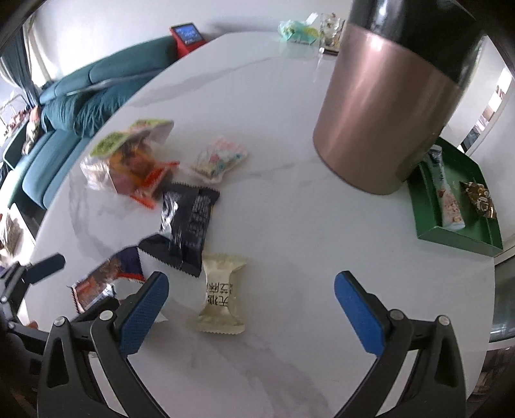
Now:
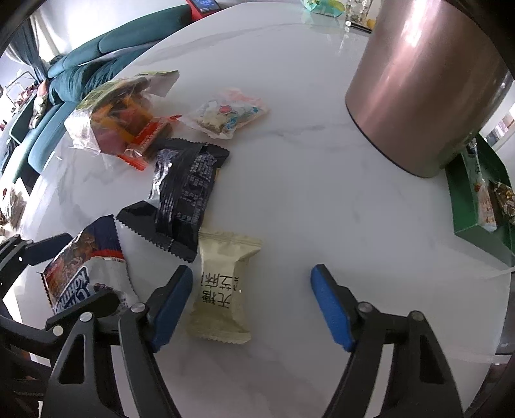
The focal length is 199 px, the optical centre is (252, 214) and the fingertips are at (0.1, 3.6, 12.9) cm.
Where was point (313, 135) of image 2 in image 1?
[285, 172]
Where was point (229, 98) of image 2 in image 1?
[217, 147]
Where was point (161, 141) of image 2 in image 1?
[165, 184]
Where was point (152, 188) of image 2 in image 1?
[161, 222]
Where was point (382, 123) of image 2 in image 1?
[342, 156]
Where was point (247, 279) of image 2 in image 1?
[240, 286]
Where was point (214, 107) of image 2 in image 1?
[206, 156]
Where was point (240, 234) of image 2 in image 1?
[232, 254]
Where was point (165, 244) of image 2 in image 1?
[177, 265]
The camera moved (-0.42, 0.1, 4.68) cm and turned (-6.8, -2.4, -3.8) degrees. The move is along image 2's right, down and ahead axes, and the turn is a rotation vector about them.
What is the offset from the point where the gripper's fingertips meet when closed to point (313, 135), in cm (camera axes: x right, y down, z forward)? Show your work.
In image 1: (285, 172)
Lens distortion: too large to triangulate
Depth by eye ~ 15.5 cm
Right of the camera ~ 5.2 cm
Down from the camera ~ -6.8 cm
Offset = (right, down, depth) - fingertips = (5.2, -6.8, 15.5) - (0.1, 3.6, 12.9) = (5.1, -10.4, 2.6) cm
Between the fingers? no
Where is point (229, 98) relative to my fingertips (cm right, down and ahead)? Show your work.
In image 1: (217, 147)
Lens distortion: too large to triangulate
Depth by eye ~ 15.2 cm
Right of the camera ~ -2.0 cm
Down from the camera ~ -10.2 cm
Offset = (right, down, depth) - fingertips = (-2.0, -10.2, 15.2) - (0.1, 3.6, 12.9) = (-2.1, -13.8, 2.3) cm
Between the fingers? no
